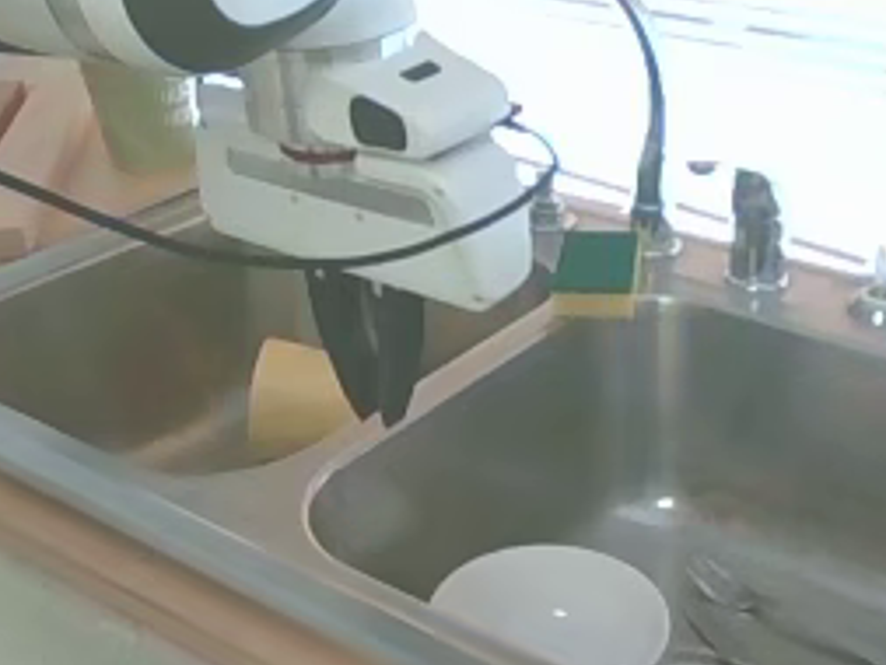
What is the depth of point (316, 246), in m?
0.70
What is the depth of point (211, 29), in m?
0.53
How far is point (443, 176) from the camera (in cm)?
61.5
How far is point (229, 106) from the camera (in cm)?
70.0
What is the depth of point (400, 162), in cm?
62.3
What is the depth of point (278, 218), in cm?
70.7
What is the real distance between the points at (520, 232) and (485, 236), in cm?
2.5
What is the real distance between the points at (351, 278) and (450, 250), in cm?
10.5
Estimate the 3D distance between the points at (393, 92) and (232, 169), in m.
0.14
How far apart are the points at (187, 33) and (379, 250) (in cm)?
17.1
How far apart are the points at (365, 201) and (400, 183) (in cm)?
3.7
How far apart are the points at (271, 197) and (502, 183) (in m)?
0.14
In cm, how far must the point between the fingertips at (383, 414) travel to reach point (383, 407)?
2.3
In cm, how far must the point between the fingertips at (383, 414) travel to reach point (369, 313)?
7.4
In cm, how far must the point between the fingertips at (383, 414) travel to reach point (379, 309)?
8.0
